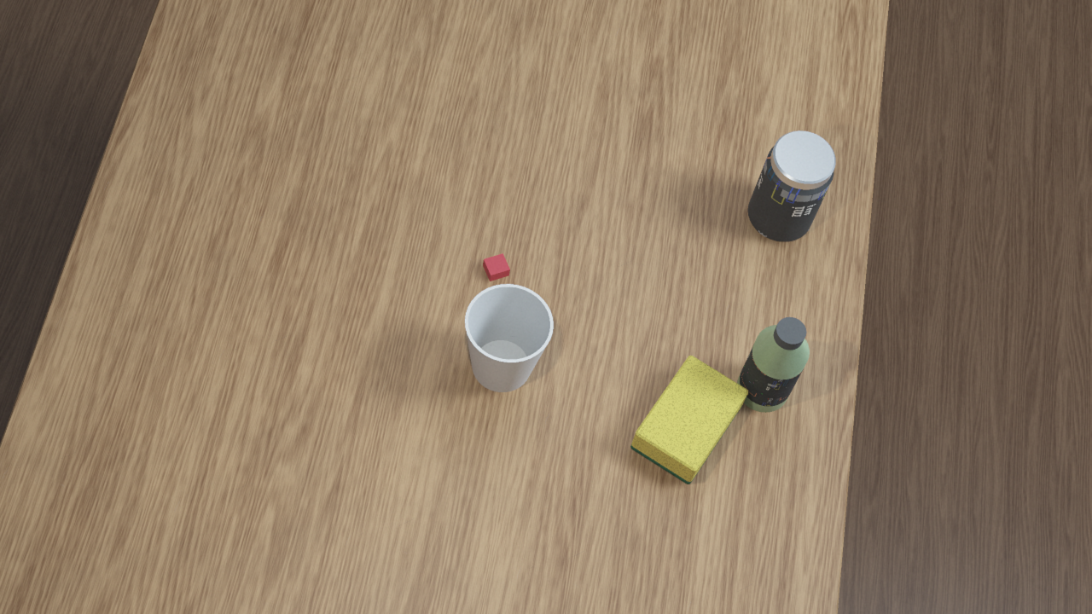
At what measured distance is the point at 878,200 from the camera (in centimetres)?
303.1

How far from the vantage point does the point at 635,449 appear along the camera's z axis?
5.652ft

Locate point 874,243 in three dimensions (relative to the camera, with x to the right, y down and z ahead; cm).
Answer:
(57.6, -11.2, 298.7)

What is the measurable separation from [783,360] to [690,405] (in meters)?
0.11

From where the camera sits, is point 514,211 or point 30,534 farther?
point 514,211

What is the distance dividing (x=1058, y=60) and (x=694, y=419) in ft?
5.98

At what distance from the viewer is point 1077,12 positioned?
3290mm

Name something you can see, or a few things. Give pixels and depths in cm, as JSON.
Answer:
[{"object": "cup", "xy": [507, 335], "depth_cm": 176.0}, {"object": "block", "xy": [496, 267], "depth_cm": 179.7}]

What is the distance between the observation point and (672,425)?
170.3 centimetres

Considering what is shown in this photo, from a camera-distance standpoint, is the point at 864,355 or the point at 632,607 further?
the point at 864,355

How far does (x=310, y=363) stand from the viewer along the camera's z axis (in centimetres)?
173.6

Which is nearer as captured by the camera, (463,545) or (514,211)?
(463,545)

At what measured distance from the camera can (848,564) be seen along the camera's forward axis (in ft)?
8.83

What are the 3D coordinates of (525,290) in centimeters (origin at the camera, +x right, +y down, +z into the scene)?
(-2.0, -1.7, 169.4)

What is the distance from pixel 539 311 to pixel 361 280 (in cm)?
21.0

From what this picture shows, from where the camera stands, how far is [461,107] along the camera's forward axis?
75.07 inches

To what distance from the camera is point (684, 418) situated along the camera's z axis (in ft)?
5.61

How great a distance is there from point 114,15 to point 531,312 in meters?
1.62
